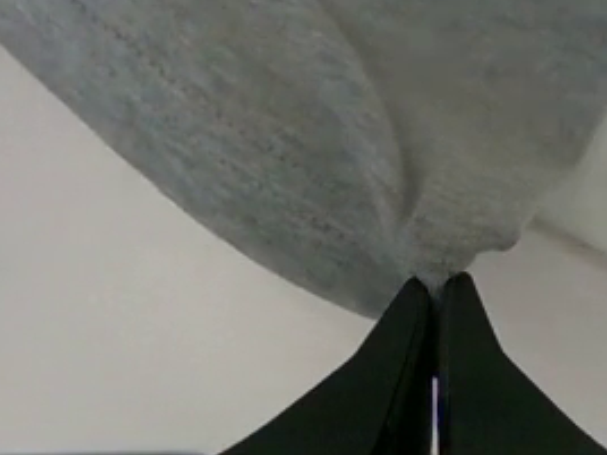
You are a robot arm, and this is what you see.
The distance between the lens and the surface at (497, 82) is 8.6 inches.
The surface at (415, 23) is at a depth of 8.8 inches.
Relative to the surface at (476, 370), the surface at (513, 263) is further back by 5.2 inches.
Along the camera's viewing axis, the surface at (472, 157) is 8.2 inches out.
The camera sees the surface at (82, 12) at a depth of 8.3 inches.
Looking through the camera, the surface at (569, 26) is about 8.2 inches away.
